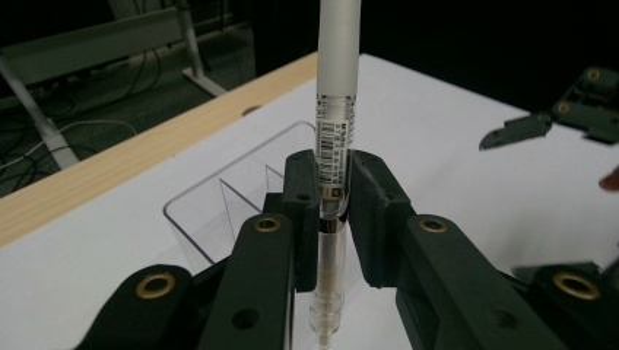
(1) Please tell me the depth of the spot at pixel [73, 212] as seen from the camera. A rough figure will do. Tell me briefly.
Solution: Somewhere near 31 cm.
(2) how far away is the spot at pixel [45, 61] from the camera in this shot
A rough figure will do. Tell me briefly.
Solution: I'd say 118 cm.
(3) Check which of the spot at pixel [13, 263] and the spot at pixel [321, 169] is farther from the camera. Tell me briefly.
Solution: Farther: the spot at pixel [13, 263]
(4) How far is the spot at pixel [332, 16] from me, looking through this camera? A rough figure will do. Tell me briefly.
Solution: About 9 cm from the camera.
